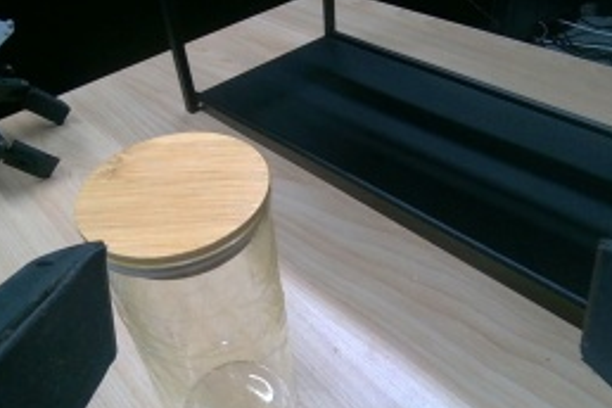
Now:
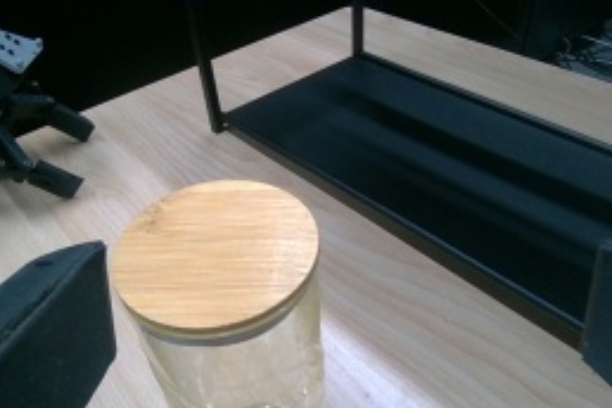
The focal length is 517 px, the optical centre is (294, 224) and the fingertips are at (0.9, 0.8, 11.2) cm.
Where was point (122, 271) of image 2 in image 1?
[83, 213]
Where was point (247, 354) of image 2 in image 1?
[203, 286]
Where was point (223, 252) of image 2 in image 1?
[179, 193]
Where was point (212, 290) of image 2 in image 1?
[167, 225]
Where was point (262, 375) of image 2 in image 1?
[219, 310]
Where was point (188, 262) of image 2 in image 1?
[146, 202]
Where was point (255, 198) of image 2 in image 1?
[211, 146]
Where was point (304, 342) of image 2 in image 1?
[260, 279]
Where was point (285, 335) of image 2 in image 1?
[240, 269]
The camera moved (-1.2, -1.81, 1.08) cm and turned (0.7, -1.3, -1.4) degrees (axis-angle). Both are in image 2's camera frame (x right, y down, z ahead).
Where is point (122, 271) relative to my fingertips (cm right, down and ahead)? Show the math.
In image 1: (83, 213)
Lens distortion: small
Corrected for the turn = (83, 213) rotated by (-0.7, 1.3, 1.4) degrees = (97, 214)
Disparity in y = 214 − 271 = -57 px
Pixels from centre = 214 − 224 = -10 px
Depth = (focal length × move down − pixels from centre × move ahead) ÷ disparity = (517 × (-1.81) − (-10) × 1.08) ÷ (-57) = (-935.77 − (-10.8)) ÷ (-57) = -924.97 ÷ (-57) = 16.2 cm
Right of the camera = (x − centre x) × depth ÷ focal length = (122 − 294) × 16.2 ÷ 517 = -5.4 cm
Down from the camera = (y − centre y) × depth ÷ focal length = (271 − 224) × 16.2 ÷ 517 = 1.5 cm
From the fingertips = (right, down, depth) − fingertips = (-5.4, 1.5, 16.2) − (0.9, 0.8, 11.2) = (-6.3, 0.7, 5.0) cm
Would closing now pinch that exact spot? no
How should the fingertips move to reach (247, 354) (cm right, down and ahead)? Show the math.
In image 1: (203, 286)
Lens distortion: small
Corrected for the turn = (203, 286) rotated by (-0.7, 1.3, 1.4) degrees = (213, 290)
Disparity in y = 290 − 354 = -64 px
Pixels from centre = 290 − 224 = 66 px
Depth = (focal length × move down − pixels from centre × move ahead) ÷ disparity = (517 × (-1.81) − 66 × 1.08) ÷ (-64) = (-935.77 − 71.28) ÷ (-64) = -1007.05 ÷ (-64) = 15.7 cm
Right of the camera = (x − centre x) × depth ÷ focal length = (247 − 294) × 15.7 ÷ 517 = -1.4 cm
Down from the camera = (y − centre y) × depth ÷ focal length = (354 − 224) × 15.7 ÷ 517 = 3.9 cm
From the fingertips = (right, down, depth) − fingertips = (-1.4, 3.9, 15.7) − (0.9, 0.8, 11.2) = (-2.3, 3.1, 4.5) cm
Would closing now pinch that exact spot? no
